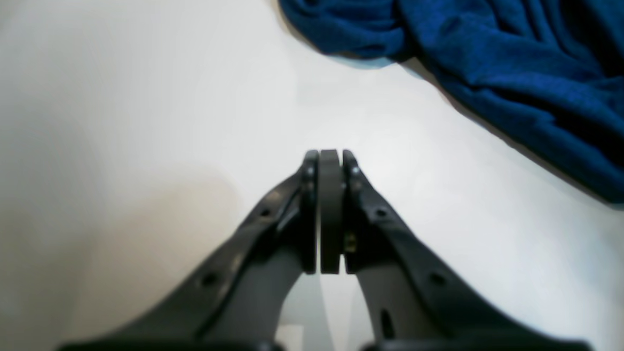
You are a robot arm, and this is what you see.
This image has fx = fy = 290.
Taking depth into account, what's the distance between the point at [288, 314] and the point at [228, 181]? Roughly is fine. -> Roughly 88mm
Calculate the distance from the point at [87, 278] to the point at [554, 207]. Roughly is fine. -> Roughly 290mm
From where this photo was taken, how far away is the point at [288, 314]? Roughly is fine. -> Roughly 160mm
